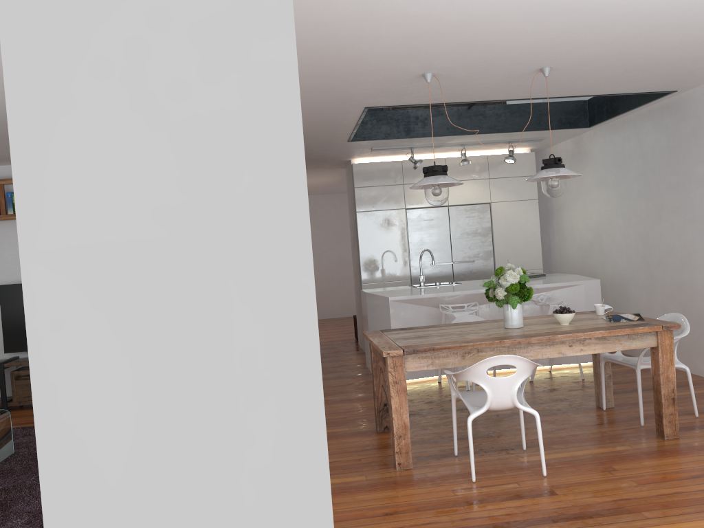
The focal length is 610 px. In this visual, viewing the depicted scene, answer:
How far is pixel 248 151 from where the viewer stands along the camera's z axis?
1.71 metres

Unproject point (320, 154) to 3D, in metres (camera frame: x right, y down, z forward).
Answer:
(-0.38, -1.30, 7.21)

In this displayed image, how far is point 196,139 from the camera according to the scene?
1.69 meters

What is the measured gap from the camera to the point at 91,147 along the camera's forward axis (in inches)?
65.6

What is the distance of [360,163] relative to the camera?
7720 mm

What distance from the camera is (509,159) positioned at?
23.5 ft

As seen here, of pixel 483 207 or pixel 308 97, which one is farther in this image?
pixel 483 207

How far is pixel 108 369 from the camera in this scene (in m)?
1.68

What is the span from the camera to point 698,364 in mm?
5431

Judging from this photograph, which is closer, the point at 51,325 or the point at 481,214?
the point at 51,325

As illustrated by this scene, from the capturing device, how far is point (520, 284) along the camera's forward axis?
419 centimetres

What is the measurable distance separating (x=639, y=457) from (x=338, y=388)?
3.02m

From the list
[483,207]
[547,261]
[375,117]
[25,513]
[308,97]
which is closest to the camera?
[25,513]

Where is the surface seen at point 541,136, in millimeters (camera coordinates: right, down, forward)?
(2217, -1493, 7137)

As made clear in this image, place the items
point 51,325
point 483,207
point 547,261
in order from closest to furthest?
1. point 51,325
2. point 483,207
3. point 547,261

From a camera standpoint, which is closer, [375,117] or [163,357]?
[163,357]

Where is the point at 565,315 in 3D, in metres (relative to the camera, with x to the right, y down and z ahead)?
(1.44, 0.34, 4.10)

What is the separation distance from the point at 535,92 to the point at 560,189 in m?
1.15

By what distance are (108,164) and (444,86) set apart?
10.9 feet

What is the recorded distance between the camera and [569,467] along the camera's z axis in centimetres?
354

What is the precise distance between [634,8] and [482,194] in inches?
185

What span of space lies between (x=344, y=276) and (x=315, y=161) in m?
4.83

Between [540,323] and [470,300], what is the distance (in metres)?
1.68
